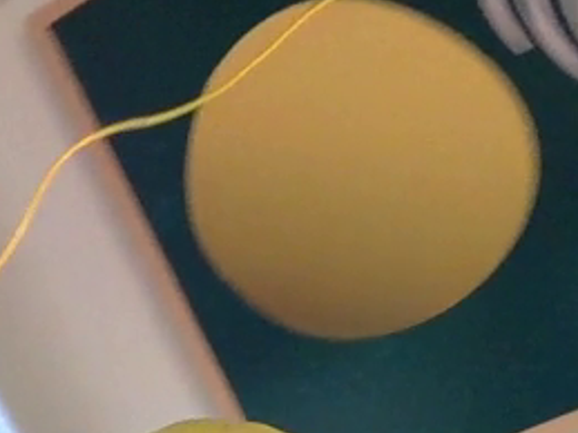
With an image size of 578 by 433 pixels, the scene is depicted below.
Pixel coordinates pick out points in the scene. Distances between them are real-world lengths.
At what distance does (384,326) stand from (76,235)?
7.05 inches

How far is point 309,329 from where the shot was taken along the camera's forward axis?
47.9 cm

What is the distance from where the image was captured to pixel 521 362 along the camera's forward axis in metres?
0.457

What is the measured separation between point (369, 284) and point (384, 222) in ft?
0.111

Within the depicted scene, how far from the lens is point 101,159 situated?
49.4cm

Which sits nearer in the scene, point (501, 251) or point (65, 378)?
point (501, 251)

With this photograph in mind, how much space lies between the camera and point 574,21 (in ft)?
1.417

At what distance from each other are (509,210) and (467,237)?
2.5 cm

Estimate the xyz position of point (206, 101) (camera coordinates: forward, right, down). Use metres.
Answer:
(0.478, -0.045, -0.063)

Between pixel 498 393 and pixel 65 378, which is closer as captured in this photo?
pixel 498 393

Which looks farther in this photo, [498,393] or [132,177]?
[132,177]

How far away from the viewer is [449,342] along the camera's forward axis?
464 millimetres

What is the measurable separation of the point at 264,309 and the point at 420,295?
0.083 metres

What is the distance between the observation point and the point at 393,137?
459mm

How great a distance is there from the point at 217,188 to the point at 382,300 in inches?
4.16

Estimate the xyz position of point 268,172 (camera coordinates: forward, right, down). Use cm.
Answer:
(47.5, -1.1, -2.4)

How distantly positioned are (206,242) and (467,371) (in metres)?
0.151

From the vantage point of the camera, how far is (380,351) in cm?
47.3

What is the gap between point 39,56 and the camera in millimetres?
496

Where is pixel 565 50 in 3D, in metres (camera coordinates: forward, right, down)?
(0.435, 0.133, -0.081)

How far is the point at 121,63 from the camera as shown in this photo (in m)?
0.487
